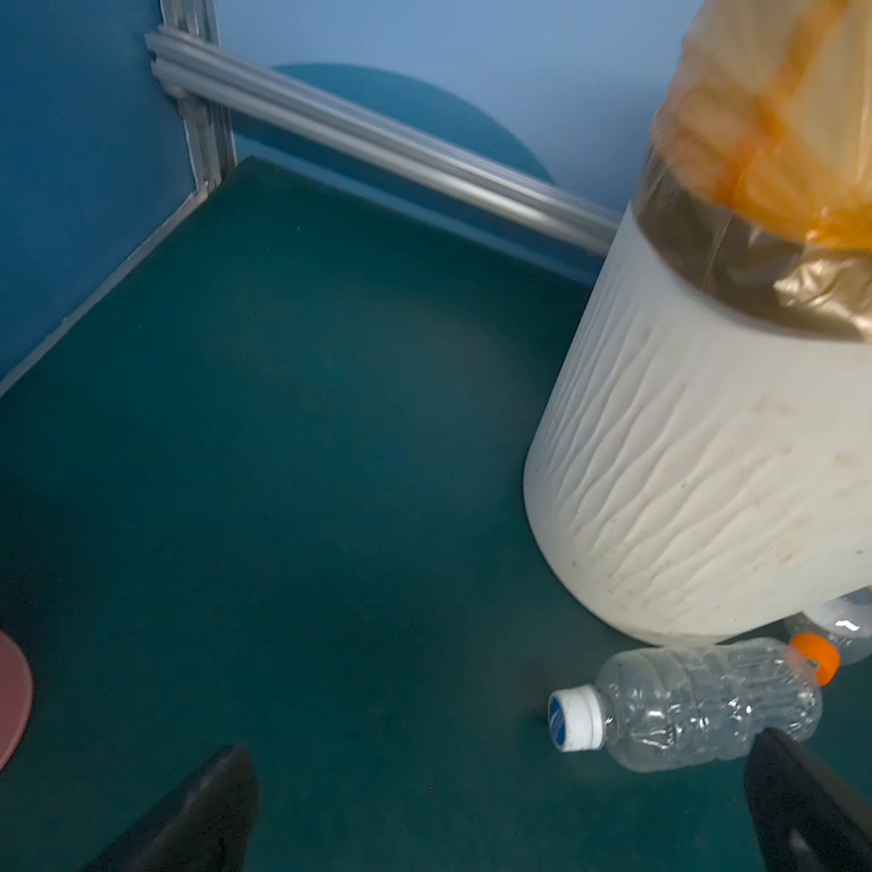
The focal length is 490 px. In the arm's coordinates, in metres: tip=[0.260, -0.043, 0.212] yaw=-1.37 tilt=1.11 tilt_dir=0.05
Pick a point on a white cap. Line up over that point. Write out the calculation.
White cap: at (572, 710)
Spot straight below the gripper: (373, 821)
Gap right in the image ≈ 0.097 m
Gap up in the image ≈ 0.046 m
Image right, in the arm's axes = (cos(yaw), sin(yaw)) = (cos(-1.37), sin(-1.37)) = (0.199, -0.980)
Image up, in the arm's axes = (-sin(yaw), cos(yaw)) = (0.980, 0.199)
Move = gap right * image right + gap up * image up = 0.097 * (0.199, -0.980) + 0.046 * (0.980, 0.199) = (0.064, -0.086) m
Target = tip + move = (0.260, -0.043) + (0.064, -0.086) = (0.324, -0.129) m
Length of the move = sqrt(0.064^2 + (-0.086)^2) = 0.107 m
Lined up before the move (within 0.02 m)? 0.107 >= 0.02, so no
